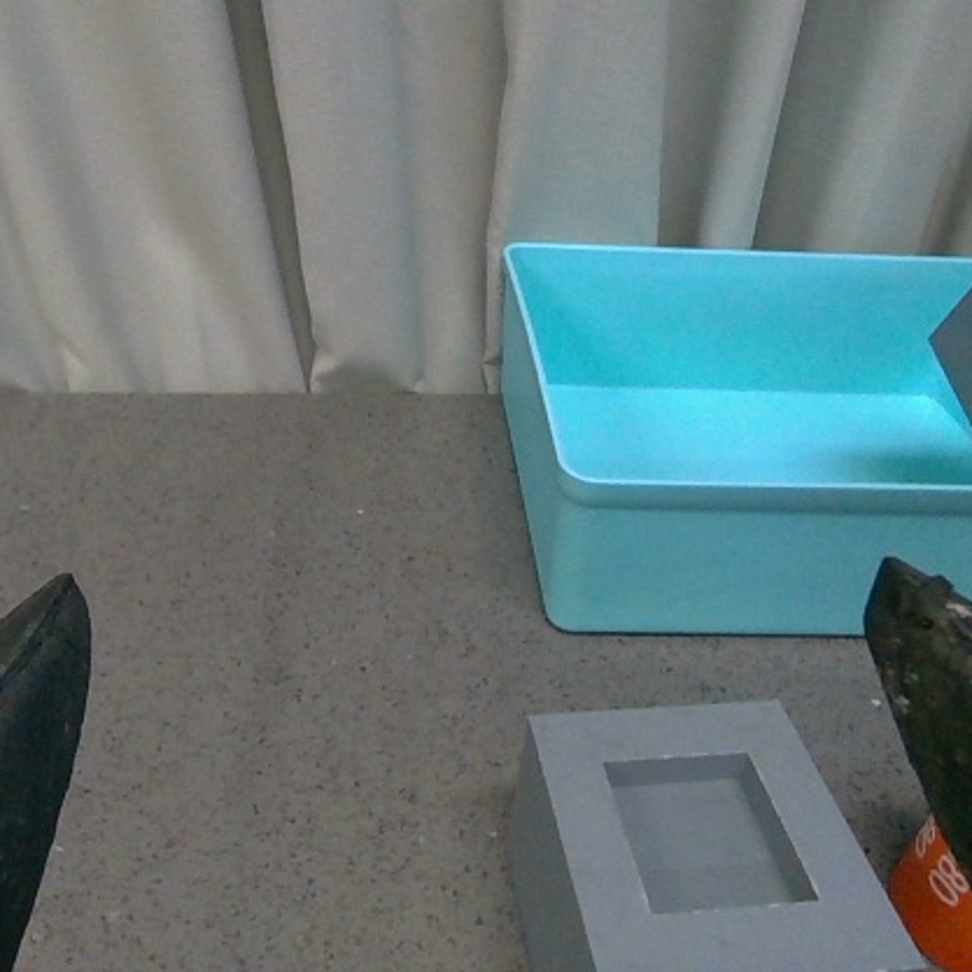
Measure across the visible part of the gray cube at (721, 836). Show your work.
Real size: about 10.9 cm
Edge pixels: (511, 836), (851, 836)
Size in pixels = 851 - 511 = 340 px
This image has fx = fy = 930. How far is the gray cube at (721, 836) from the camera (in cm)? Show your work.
Distance = focal length * real size / size in pixels = 930 * 10.9 / 340 = 29.8 cm
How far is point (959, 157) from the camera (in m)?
0.600
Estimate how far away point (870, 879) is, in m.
0.269
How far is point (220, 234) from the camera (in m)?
0.554
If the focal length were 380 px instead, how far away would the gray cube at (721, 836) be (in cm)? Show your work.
Distance = focal length * real size / size in pixels = 380 * 10.9 / 340 = 12.2 cm
